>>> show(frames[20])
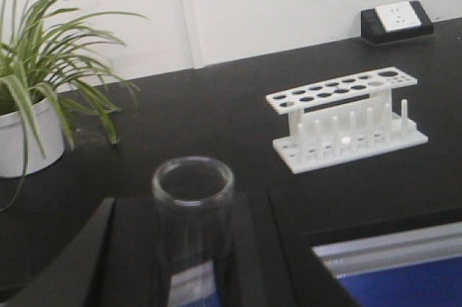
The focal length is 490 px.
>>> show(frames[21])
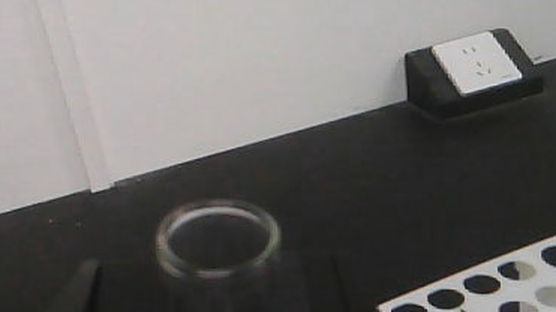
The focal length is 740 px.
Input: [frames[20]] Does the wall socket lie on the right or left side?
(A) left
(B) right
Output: B
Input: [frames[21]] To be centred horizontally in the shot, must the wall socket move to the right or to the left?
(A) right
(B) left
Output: B
